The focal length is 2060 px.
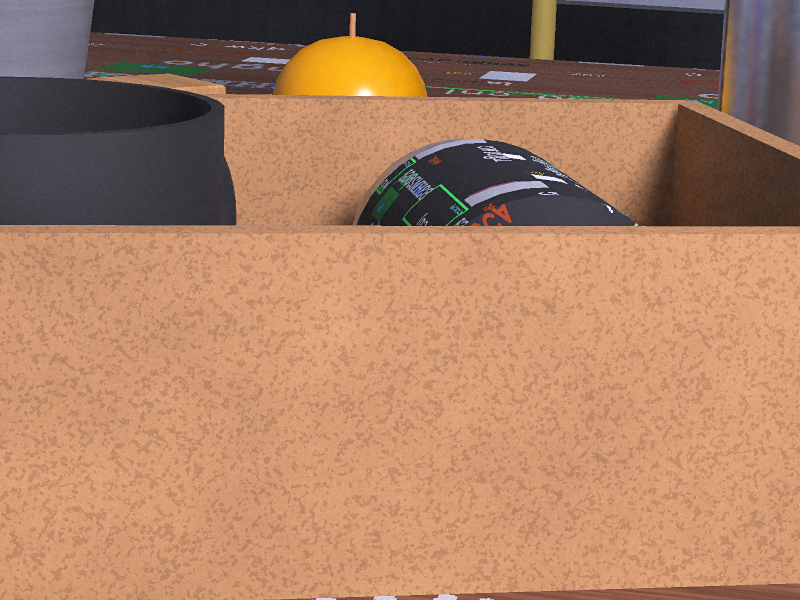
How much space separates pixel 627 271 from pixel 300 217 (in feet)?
0.650

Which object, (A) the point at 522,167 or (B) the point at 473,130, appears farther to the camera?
(B) the point at 473,130

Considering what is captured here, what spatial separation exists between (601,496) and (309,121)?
0.201 m

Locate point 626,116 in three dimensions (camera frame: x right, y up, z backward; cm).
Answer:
(6.6, 5.4, -60.5)

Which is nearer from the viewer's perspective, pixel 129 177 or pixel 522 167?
pixel 129 177

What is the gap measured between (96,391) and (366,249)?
59 millimetres

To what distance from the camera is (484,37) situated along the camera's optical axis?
3.580 metres

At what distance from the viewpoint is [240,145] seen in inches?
23.10

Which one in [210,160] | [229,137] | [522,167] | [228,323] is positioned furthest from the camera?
[229,137]

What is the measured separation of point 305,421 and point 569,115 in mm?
220

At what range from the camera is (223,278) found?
0.398m

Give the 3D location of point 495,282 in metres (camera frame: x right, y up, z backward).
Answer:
(0.019, 0.003, -0.407)

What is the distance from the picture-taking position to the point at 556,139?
1.977 feet

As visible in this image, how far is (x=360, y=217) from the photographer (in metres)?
0.550

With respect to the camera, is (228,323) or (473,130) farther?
(473,130)

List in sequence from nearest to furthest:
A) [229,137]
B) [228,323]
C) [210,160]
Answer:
1. [228,323]
2. [210,160]
3. [229,137]

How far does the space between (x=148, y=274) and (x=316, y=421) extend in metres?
0.045

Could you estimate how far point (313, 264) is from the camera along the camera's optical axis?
400mm

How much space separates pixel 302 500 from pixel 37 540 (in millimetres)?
52

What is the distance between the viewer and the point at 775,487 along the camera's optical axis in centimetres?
42.8

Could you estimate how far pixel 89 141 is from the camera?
1.364 ft

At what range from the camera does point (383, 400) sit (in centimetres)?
40.9

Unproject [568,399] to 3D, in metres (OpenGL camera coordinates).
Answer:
(0.034, -0.020, -0.416)
